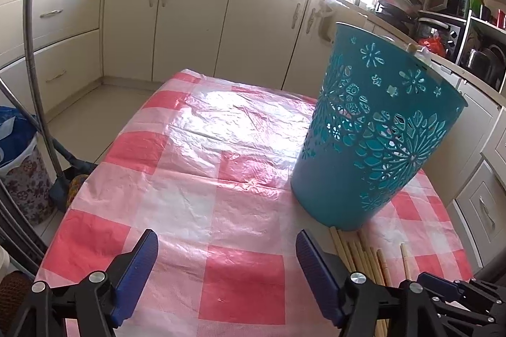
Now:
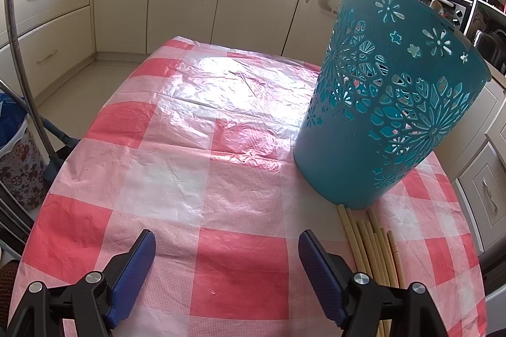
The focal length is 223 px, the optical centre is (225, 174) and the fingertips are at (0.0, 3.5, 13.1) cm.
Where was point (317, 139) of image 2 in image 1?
[311, 169]
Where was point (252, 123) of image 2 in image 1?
[254, 155]
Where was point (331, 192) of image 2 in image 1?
[323, 216]
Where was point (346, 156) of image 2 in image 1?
[336, 183]
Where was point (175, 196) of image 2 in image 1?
[186, 217]
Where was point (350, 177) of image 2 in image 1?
[340, 201]
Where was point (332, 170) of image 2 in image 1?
[324, 196]
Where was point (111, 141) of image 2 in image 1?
[128, 167]
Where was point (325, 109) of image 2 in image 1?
[317, 143]
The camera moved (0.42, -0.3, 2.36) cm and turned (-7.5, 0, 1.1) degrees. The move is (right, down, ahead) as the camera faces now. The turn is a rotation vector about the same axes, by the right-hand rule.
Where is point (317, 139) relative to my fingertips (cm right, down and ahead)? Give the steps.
Match in image 1: (311, 169)
Lens distortion: small
Corrected for the turn = (311, 169) rotated by (7.5, 0, -1.1) degrees = (312, 138)
Parallax in x = 312 - 317 = -5 px, too small to triangulate
Estimated depth ≈ 15.6 cm
Right of the camera ≈ 6.9 cm
Down from the camera ≈ -2.6 cm
From the fingertips = (right, down, depth) - fingertips = (6.9, -2.6, 15.6) - (0.0, 3.5, 13.1) = (6.9, -6.1, 2.5) cm
Between the fingers? no
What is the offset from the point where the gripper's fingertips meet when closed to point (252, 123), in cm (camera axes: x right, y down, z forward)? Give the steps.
Match in image 1: (254, 155)
Lens distortion: small
Corrected for the turn = (254, 155) rotated by (7.5, 0, -1.1) degrees = (254, 125)
Parallax in x = 254 - 252 = 2 px, too small to triangulate
Estimated depth ≈ 21.3 cm
Right of the camera = (x - centre x) * depth / focal length = (252 - 225) * 21.3 / 223 = 2.6 cm
Down from the camera = (y - centre y) * depth / focal length = (123 - 174) * 21.3 / 223 = -4.9 cm
From the fingertips = (right, down, depth) - fingertips = (2.6, -4.9, 21.3) - (0.0, 3.5, 13.1) = (2.6, -8.4, 8.2) cm
Between the fingers? no
